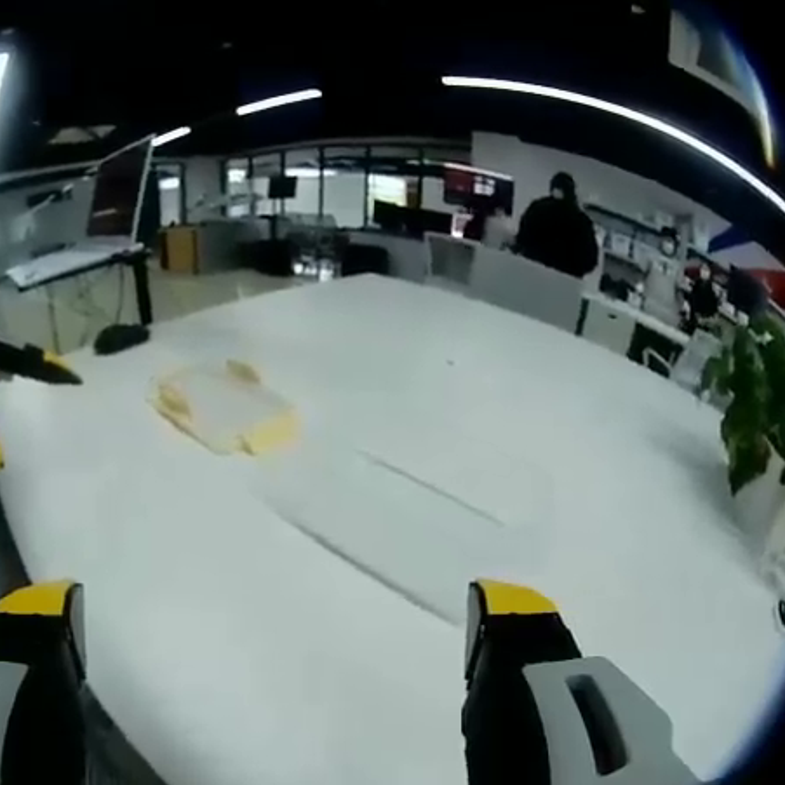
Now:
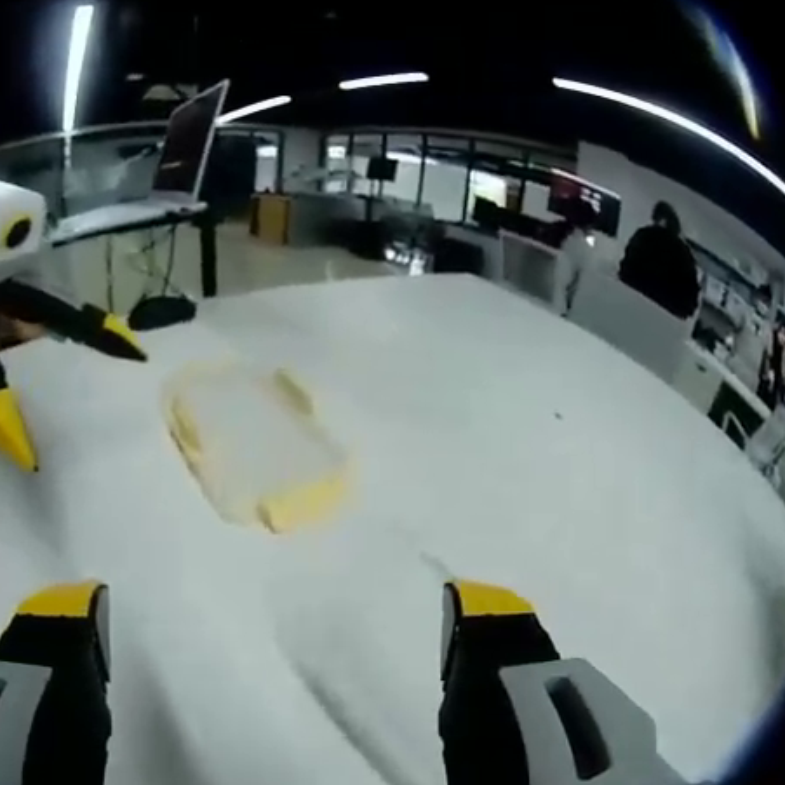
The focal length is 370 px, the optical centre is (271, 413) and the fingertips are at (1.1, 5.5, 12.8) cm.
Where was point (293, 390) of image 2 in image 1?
[242, 369]
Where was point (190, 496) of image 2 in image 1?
[184, 446]
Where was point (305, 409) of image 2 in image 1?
[254, 380]
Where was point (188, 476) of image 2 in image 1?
[180, 434]
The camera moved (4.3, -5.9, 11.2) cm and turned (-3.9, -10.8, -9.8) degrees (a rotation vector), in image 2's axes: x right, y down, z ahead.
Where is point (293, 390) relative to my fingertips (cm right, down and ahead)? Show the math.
Same point in image 1: (242, 369)
Lens distortion: small
With the camera's turn undone = (242, 369) rotated by (3.9, 10.8, 9.8) degrees = (322, 345)
Shift in y = 345 - 390 = -45 px
Pixels from centre = 345 - 413 = -68 px
Depth = (focal length × move down - pixels from centre × move ahead) / shift = (370 × (-5.9) - (-68) × 11.2) / (-45) = (-2183 - (-761.6)) / (-45) = -1421.4 / (-45) = 31.6 cm
Right of the camera = (x - centre x) × depth / focal length = (293 - 271) × 31.6 / 370 = 1.9 cm
Down from the camera = (y - centre y) × depth / focal length = (390 - 413) × 31.6 / 370 = -2.0 cm
Offset = (right, down, depth) - fingertips = (1.9, -2.0, 31.6) - (1.1, 5.5, 12.8) = (0.8, -7.5, 18.8) cm
Between the fingers? no
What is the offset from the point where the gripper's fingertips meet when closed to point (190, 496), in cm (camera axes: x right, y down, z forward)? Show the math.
Same point in image 1: (184, 446)
Lens distortion: small
With the camera's turn undone = (184, 446) rotated by (3.9, 10.8, 9.8) degrees = (253, 411)
Shift in y = 411 - 496 = -85 px
Pixels from centre = 411 - 413 = -2 px
Depth = (focal length × move down - pixels from centre × move ahead) / shift = (370 × (-5.9) - (-2) × 11.2) / (-85) = (-2183 - (-22.4)) / (-85) = -2160.6 / (-85) = 25.4 cm
Right of the camera ≈ -5.7 cm
Down from the camera ≈ 6.0 cm
Offset = (right, down, depth) - fingertips = (-5.7, 6.0, 25.4) - (1.1, 5.5, 12.8) = (-6.8, 0.5, 12.6) cm
Between the fingers? no
